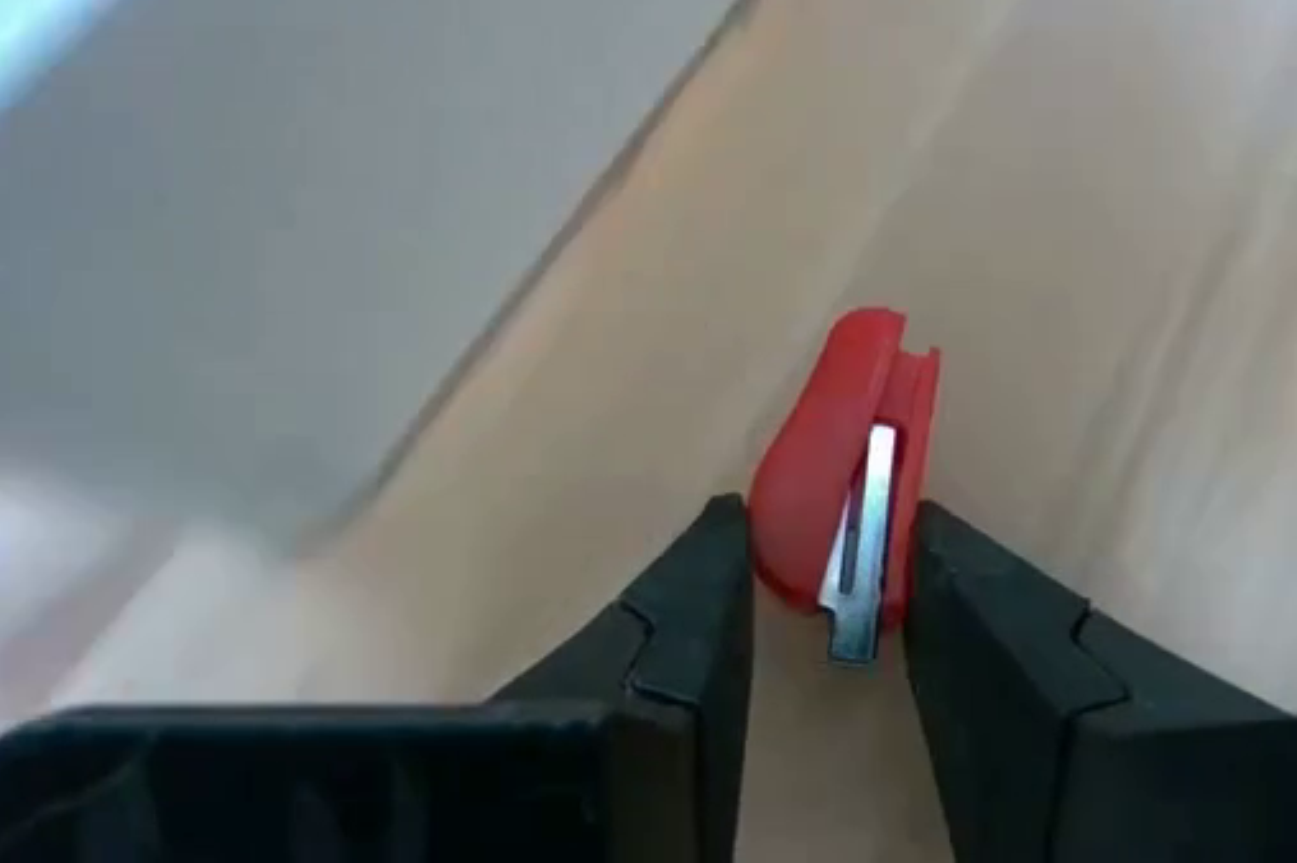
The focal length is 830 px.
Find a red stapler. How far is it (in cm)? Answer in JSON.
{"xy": [838, 478], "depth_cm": 10.0}
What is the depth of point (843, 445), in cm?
10.2
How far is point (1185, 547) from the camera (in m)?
0.111
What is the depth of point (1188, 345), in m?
0.123
